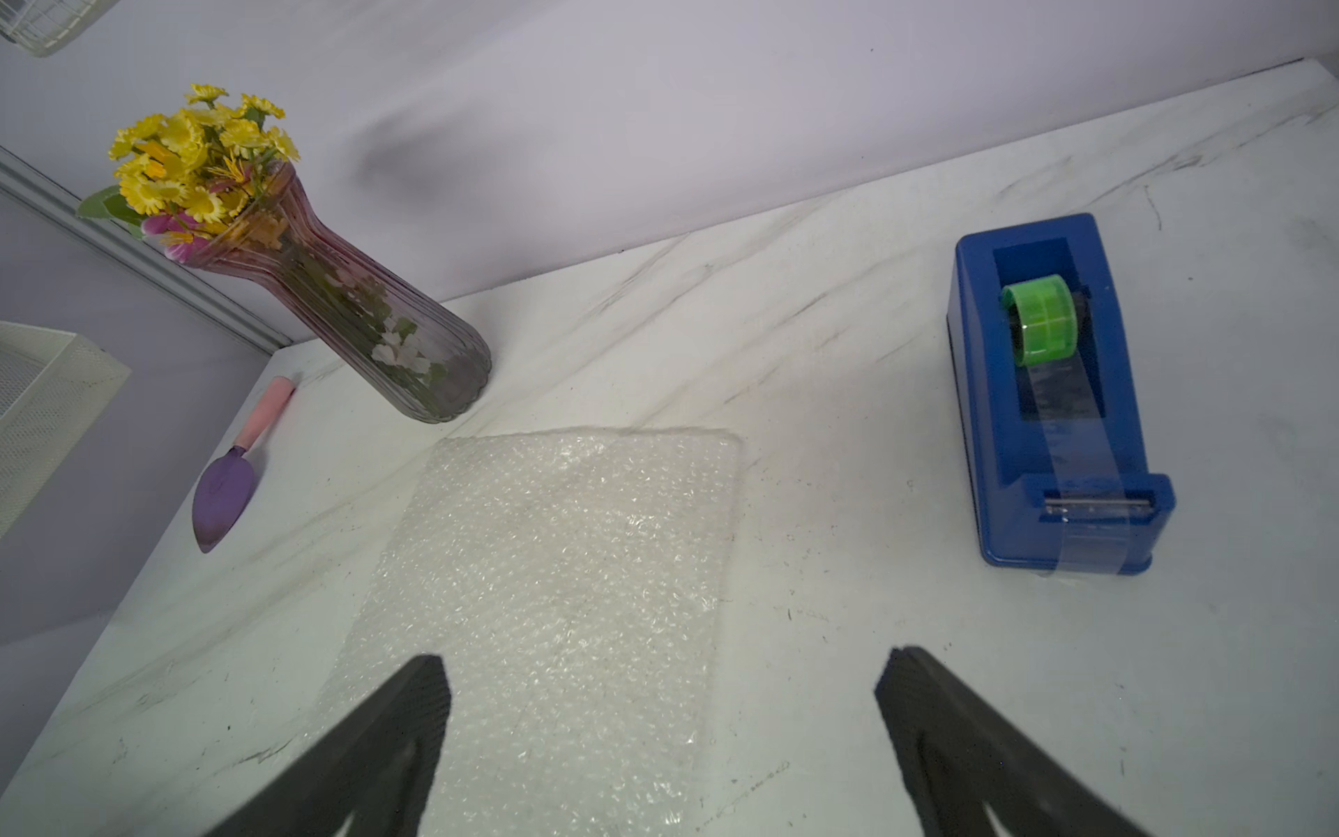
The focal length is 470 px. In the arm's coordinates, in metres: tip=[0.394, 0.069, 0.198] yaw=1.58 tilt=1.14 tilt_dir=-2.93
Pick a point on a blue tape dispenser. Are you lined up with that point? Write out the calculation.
Blue tape dispenser: at (1050, 406)
Where the gripper would land if lowered vertically: (810, 741)
Gap right in the image ≈ 0.129 m
Gap up in the image ≈ 0.104 m
Image right, in the arm's axes = (cos(yaw), sin(yaw)) = (cos(1.58), sin(1.58)) = (-0.009, 1.000)
Image up, in the arm's axes = (-sin(yaw), cos(yaw)) = (-1.000, -0.009)
Move = gap right × image right + gap up × image up = 0.129 × (-0.009, 1.000) + 0.104 × (-1.000, -0.009) = (-0.105, 0.128) m
Goal = tip + move = (0.394, 0.069) + (-0.105, 0.128) = (0.289, 0.197) m
Distance to move = √((-0.105)² + 0.128²) = 0.166 m
Lined up (within 0.02 m)? 0.166 ≥ 0.02, so no
